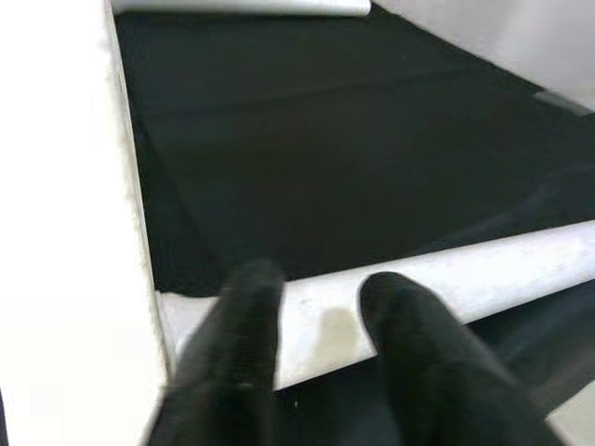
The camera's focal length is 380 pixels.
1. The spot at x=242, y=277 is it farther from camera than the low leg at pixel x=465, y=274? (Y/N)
N
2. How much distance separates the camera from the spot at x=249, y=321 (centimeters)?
It's 7.3 cm away.
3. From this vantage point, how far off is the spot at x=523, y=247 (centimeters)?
Around 20.1 cm.
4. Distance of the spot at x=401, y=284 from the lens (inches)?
Maybe 3.4 in.
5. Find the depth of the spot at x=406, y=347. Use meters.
It's about 0.072 m away.
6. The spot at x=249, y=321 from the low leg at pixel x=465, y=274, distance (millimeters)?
137 mm or so.
